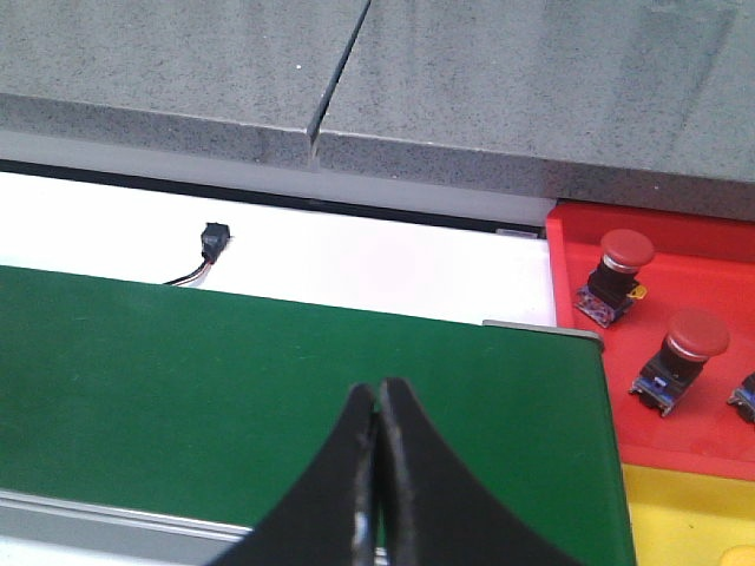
the yellow tray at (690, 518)/the green conveyor belt closer to jaws: The green conveyor belt.
